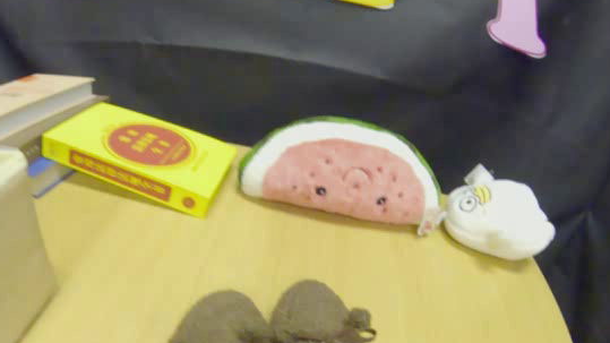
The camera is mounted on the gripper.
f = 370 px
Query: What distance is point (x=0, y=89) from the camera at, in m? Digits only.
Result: 0.489
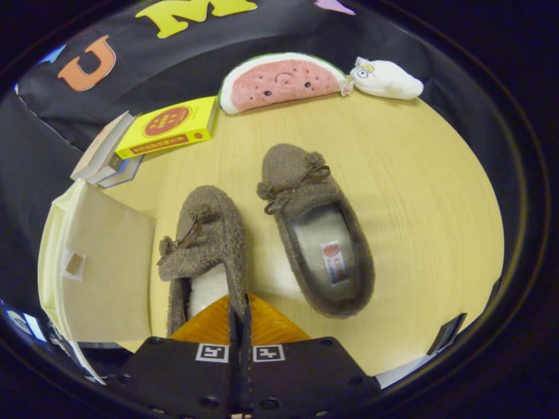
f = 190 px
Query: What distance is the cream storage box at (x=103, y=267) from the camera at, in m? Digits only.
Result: 0.138
